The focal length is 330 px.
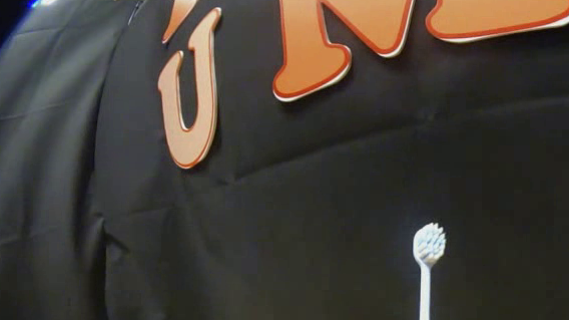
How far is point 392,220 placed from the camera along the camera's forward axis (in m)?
0.299

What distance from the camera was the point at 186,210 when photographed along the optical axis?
2.079 feet

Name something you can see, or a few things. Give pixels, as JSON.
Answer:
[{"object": "toothbrush", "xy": [428, 298]}]

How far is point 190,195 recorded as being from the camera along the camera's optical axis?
2.000 ft

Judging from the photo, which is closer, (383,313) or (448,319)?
(448,319)

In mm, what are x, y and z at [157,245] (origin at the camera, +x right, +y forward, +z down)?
(-333, 732, 205)

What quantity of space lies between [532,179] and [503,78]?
10.3 centimetres

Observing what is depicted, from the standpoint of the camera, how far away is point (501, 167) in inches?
8.72

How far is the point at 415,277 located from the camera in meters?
0.282

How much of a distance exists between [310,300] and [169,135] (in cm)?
49.1

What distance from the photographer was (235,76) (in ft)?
1.555

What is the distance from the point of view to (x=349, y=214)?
33.7cm

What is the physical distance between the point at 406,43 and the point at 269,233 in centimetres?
31.5

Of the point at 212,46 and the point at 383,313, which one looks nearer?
the point at 383,313

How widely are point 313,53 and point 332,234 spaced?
0.240 metres

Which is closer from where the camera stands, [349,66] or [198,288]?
[349,66]

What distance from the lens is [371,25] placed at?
0.309 m

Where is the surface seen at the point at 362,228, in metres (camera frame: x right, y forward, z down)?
(0.082, 0.325, 0.082)
